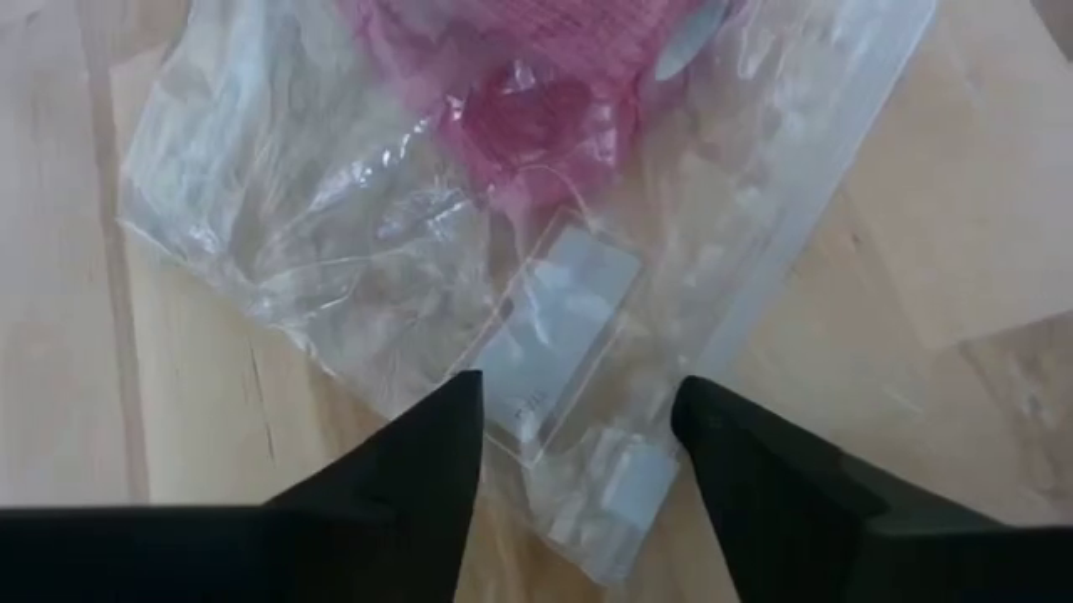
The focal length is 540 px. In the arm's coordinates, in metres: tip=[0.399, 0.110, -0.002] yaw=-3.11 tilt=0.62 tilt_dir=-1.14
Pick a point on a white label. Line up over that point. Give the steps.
White label: pixel (567, 295)
Where the gripper would land: (592, 395)
Gap right in the picture ≈ -0.005 m
Gap up in the picture ≈ 0.021 m
Picture right, in the arm's axes = (cos(yaw), sin(yaw)) = (cos(-3.11), sin(-3.11)) = (-1.000, -0.032)
Picture up, in the arm's axes = (-sin(yaw), cos(yaw)) = (0.032, -1.000)
Move = gap right × picture right + gap up × picture up = -0.005 × (-1.000, -0.032) + 0.021 × (0.032, -1.000) = (0.006, -0.021) m
New position = tip + move = (0.399, 0.110) + (0.006, -0.021) = (0.405, 0.089) m
Distance to move = √(0.006² + (-0.021)²) = 0.022 m
Lined up before moving (within 0.02 m)? 0.022 ≥ 0.02, so no
